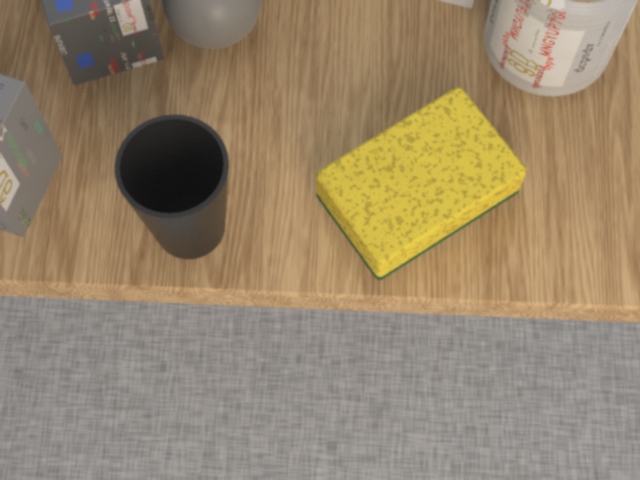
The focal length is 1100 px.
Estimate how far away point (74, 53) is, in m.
0.719
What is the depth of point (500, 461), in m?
1.332
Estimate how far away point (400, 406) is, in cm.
135.7
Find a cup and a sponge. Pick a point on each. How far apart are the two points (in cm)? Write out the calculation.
Cup: at (176, 182), depth ≈ 70.2 cm
Sponge: at (419, 182), depth ≈ 69.0 cm
Gap in the image plane ≈ 15.5 cm
Depth gap = 70.2 − 69.0 = 1.2 cm
Distance = √(gap in the image plane² + depth gap²) = √(15.5² + 1.2²) = 15.5 cm
